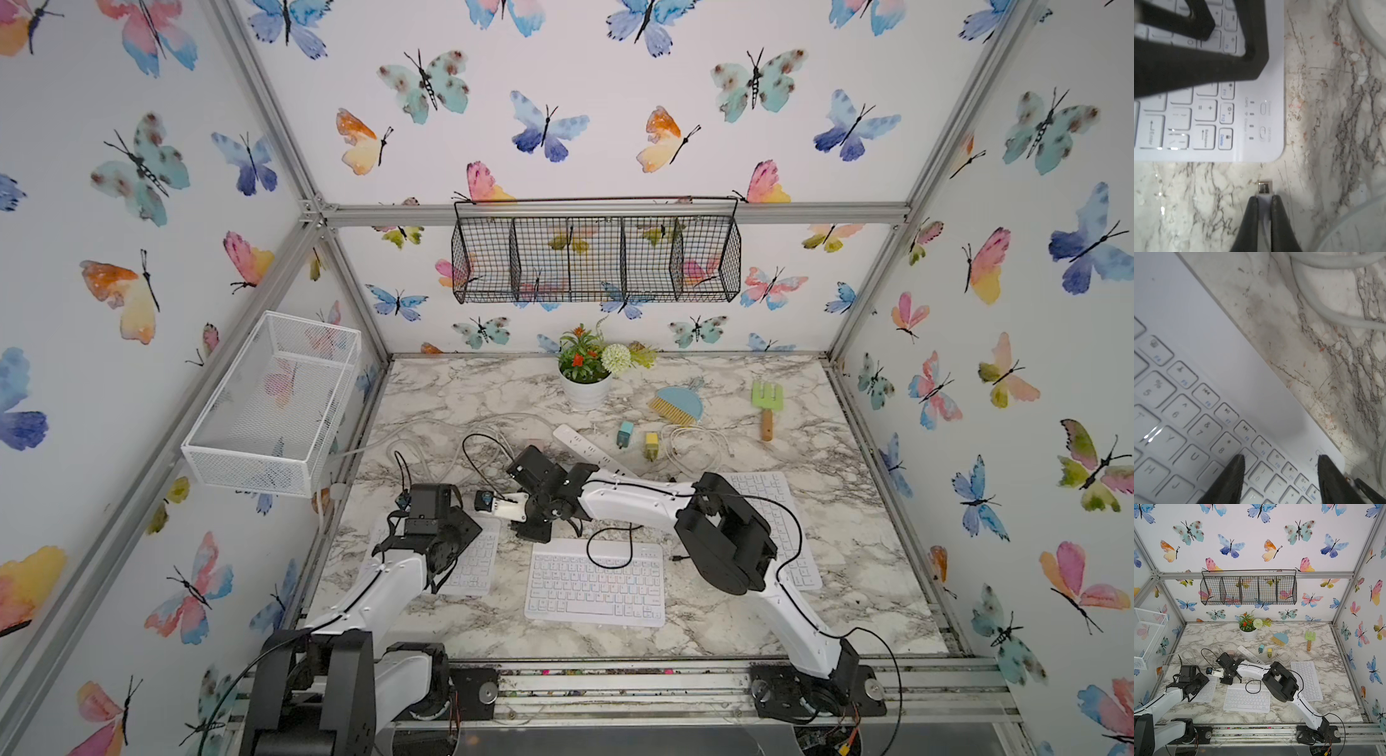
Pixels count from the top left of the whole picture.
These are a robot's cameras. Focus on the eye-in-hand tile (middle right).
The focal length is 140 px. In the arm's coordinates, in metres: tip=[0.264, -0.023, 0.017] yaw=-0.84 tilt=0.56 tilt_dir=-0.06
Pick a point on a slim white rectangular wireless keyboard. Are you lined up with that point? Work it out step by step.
Slim white rectangular wireless keyboard: at (1211, 343)
Going straight down, the gripper lands at: (1273, 451)
Gap right in the picture: about -0.039 m
Gap up in the picture: about 0.072 m
Picture right, in the arm's axes = (cos(yaw), sin(yaw)) = (cos(-0.84), sin(-0.84)) = (0.667, -0.745)
Picture up, in the arm's axes = (-sin(yaw), cos(yaw)) = (0.745, 0.667)
Move = gap right * picture right + gap up * picture up = -0.039 * (0.667, -0.745) + 0.072 * (0.745, 0.667) = (0.028, 0.077) m
Target = tip + move = (0.264, -0.023) + (0.028, 0.077) = (0.292, 0.054) m
Length of the move = sqrt(0.028^2 + 0.077^2) = 0.082 m
Lined up (within 0.02 m)? 0.082 >= 0.02, so no
